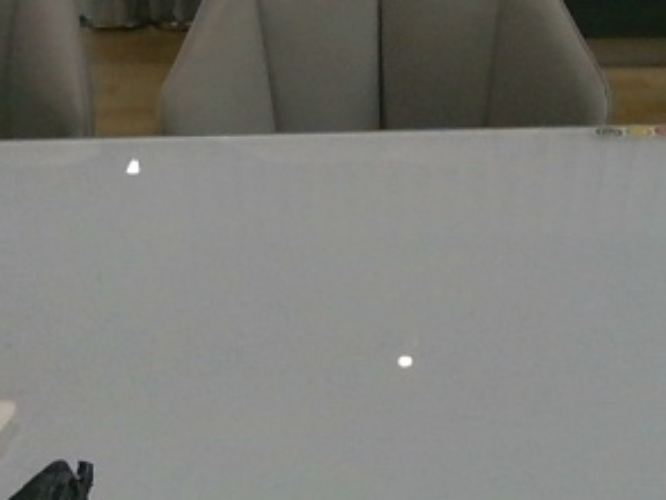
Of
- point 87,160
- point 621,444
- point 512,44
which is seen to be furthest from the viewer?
point 512,44

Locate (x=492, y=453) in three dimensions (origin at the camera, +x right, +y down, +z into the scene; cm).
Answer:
(8.6, 11.1, 48.9)

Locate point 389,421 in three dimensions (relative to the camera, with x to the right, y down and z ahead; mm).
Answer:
(32, 98, 514)

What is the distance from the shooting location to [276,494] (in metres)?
0.46

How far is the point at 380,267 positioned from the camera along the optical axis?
67.1 cm

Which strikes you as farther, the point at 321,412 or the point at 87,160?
the point at 87,160

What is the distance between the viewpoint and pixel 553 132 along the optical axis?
876 millimetres

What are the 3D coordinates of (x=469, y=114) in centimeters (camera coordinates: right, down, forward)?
(15.2, -15.0, 100.9)

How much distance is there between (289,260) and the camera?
2.247 ft

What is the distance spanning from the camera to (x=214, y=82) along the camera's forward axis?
3.102ft

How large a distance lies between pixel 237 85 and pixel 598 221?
16.64 inches

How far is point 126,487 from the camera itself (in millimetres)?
469

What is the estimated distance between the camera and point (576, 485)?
1.529ft

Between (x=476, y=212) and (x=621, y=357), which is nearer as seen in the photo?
(x=621, y=357)

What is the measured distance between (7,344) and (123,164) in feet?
0.95

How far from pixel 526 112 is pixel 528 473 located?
1.861 ft

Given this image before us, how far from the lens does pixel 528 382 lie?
1.783 ft

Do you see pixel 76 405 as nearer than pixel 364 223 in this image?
Yes

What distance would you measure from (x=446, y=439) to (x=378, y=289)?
0.17m

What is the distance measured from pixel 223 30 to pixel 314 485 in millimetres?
619

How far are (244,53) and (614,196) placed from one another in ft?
1.40

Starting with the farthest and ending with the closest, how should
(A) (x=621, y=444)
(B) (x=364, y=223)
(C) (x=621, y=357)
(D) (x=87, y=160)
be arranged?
1. (D) (x=87, y=160)
2. (B) (x=364, y=223)
3. (C) (x=621, y=357)
4. (A) (x=621, y=444)

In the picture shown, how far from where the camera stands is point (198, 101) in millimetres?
935
